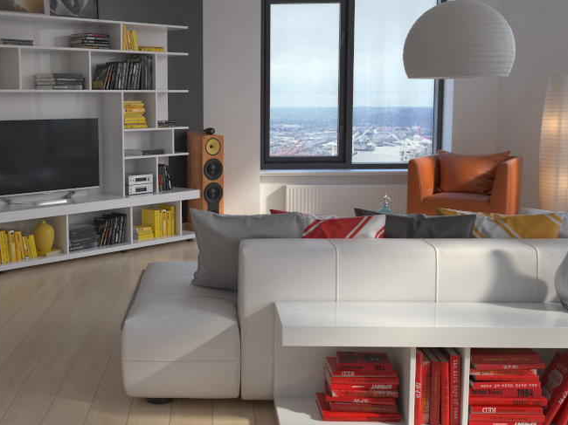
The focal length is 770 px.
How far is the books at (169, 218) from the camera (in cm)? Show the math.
Opposite edges: (166, 204), (166, 235)
Actual span ≈ 29.7 cm
Span in pixels = 235 − 204 = 31 px
Depth = focal length × actual span / span in pixels = 770 × 29.7 / 31 = 737.7 cm
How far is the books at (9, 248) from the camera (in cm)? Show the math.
Opposite edges: (6, 230), (11, 261)
Actual span ≈ 25.1 cm
Span in pixels = √((11 − 6)² + (261 − 230)²) = 31 px
Depth = focal length × actual span / span in pixels = 770 × 25.1 / 31 = 623.5 cm
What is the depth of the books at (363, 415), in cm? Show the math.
Opposite edges: (316, 398), (400, 420)
Actual span ≈ 35.3 cm
Span in pixels = √((400 − 316)² + (420 − 398)²) = 87 px
Depth = focal length × actual span / span in pixels = 770 × 35.3 / 87 = 312.4 cm
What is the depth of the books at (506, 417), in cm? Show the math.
Opposite edges: (468, 417), (544, 417)
Actual span ≈ 30.0 cm
Span in pixels = 544 − 468 = 76 px
Depth = focal length × actual span / span in pixels = 770 × 30.0 / 76 = 303.9 cm
